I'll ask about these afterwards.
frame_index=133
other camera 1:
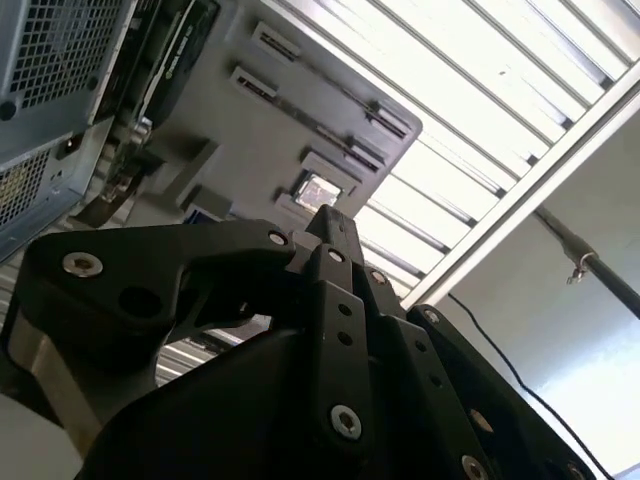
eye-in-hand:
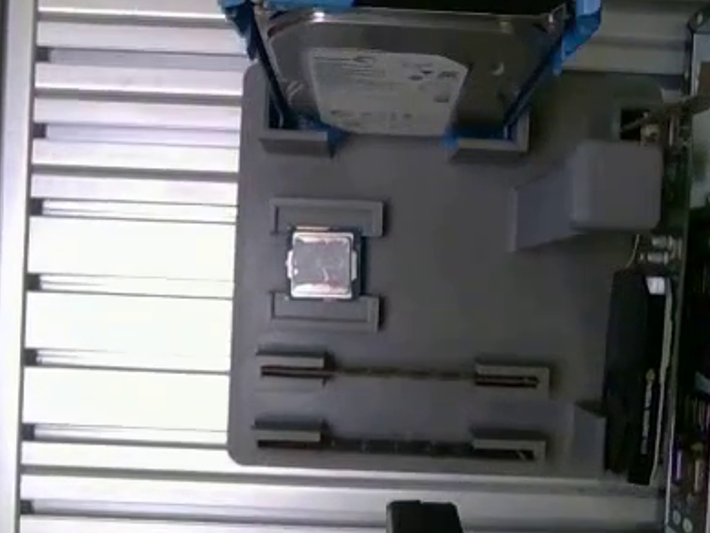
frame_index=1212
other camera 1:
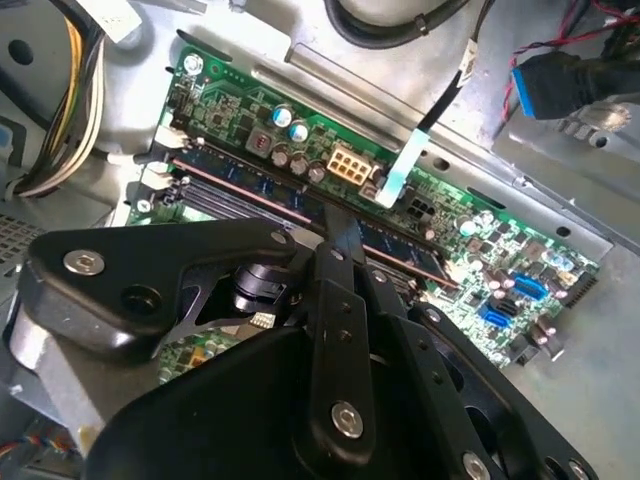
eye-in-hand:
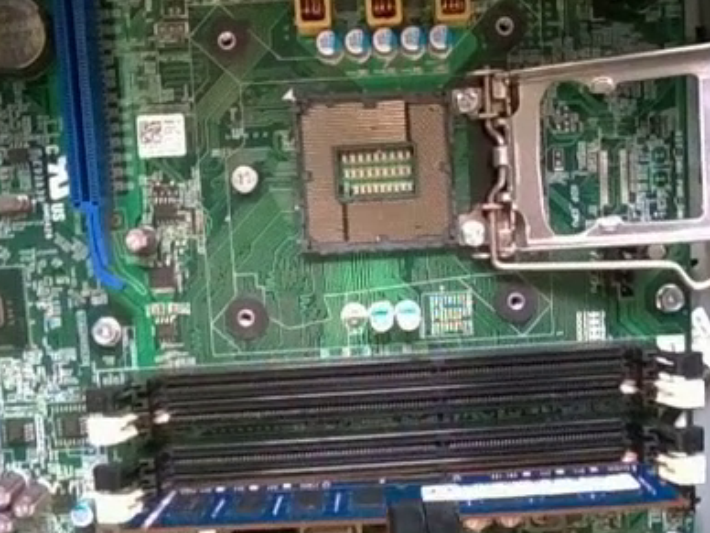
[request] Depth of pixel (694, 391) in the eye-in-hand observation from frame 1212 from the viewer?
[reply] 18 cm, roughly.
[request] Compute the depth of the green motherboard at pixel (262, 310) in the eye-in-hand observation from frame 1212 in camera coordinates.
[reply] 20 cm.
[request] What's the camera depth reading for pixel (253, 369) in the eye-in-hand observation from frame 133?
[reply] 36 cm or so.
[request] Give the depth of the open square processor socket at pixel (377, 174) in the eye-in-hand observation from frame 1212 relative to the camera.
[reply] Estimated at 20 cm.
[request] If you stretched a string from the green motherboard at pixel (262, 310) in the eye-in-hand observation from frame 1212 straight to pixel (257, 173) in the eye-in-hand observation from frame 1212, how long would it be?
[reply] They're about 4 cm apart.
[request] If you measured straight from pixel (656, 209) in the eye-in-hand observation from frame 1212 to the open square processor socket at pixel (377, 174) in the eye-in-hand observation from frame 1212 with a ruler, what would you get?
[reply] Somewhere around 8 cm.
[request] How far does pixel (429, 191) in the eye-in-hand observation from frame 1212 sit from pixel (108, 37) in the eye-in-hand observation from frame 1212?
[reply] Approximately 10 cm.
